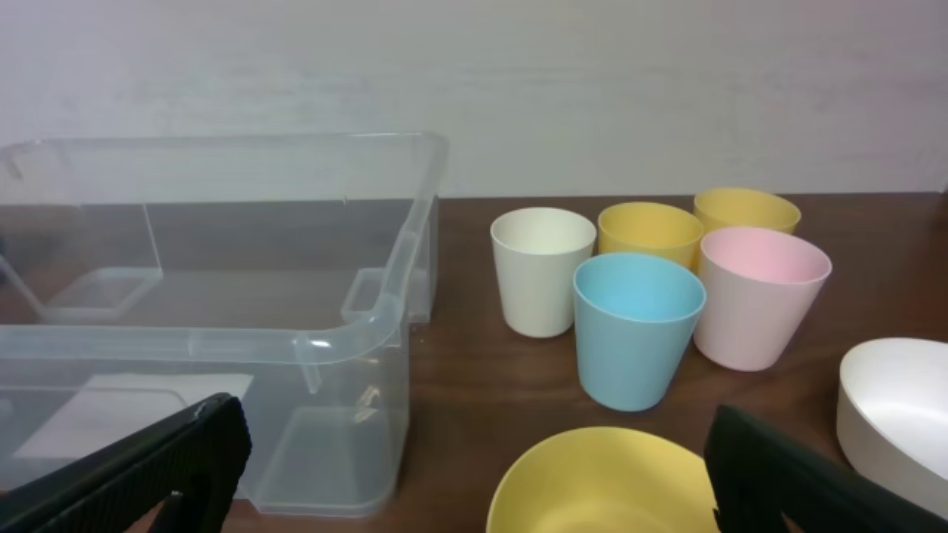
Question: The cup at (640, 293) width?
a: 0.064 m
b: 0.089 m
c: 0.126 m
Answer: a: 0.064 m

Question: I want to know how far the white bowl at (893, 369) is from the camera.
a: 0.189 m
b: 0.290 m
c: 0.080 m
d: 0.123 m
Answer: b: 0.290 m

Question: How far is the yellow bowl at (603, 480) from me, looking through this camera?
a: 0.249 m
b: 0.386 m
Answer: a: 0.249 m

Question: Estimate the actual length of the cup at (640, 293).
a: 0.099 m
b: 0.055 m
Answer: a: 0.099 m

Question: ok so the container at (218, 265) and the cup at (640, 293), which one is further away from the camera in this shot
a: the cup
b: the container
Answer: b: the container

